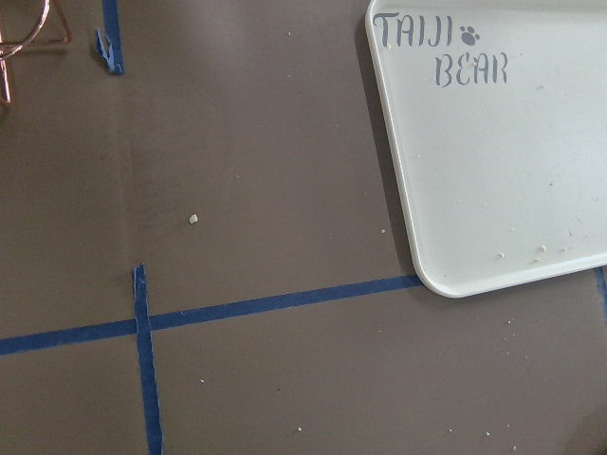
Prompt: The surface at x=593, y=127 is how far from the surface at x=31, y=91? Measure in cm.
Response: 49 centimetres

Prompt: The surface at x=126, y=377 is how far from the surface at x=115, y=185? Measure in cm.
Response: 13 centimetres

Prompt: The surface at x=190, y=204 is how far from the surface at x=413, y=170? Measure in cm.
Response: 18 centimetres

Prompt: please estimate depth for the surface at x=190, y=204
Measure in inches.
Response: 12 inches

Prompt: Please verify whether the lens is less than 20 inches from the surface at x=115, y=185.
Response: yep

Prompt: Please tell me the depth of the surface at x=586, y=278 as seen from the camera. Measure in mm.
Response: 405 millimetres

